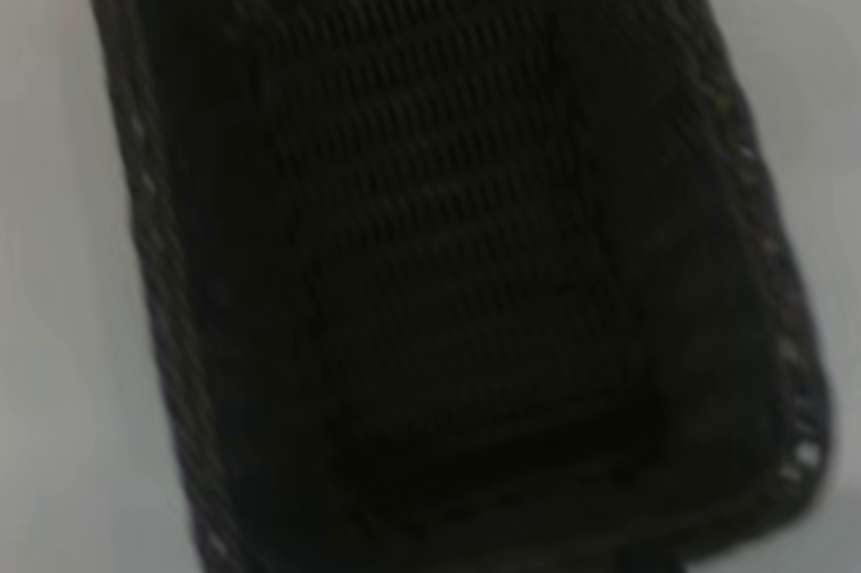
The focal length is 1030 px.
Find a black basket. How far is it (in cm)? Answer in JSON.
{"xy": [480, 319], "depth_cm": 41.1}
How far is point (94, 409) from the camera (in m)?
0.436
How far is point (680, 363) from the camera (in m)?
0.372
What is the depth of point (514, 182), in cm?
41.8
